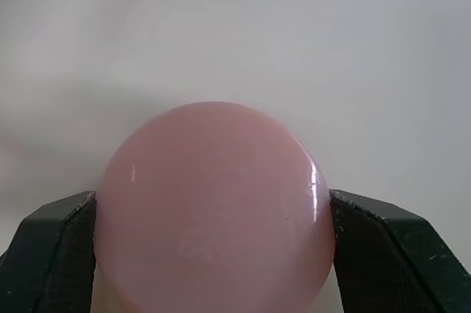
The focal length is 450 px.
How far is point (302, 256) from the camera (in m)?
0.089
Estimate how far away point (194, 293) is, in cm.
8.6
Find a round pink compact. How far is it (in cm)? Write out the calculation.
Position in the image: (216, 234)
Endpoints: (115, 289), (313, 163)
Apparent span = sqrt((313 - 115)^2 + (289 - 163)^2) = 235 px
True span ≈ 4.9 cm
Distance = focal length * true span / apparent span = 450 * 4.9 / 235 = 9.4 cm
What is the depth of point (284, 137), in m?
0.099
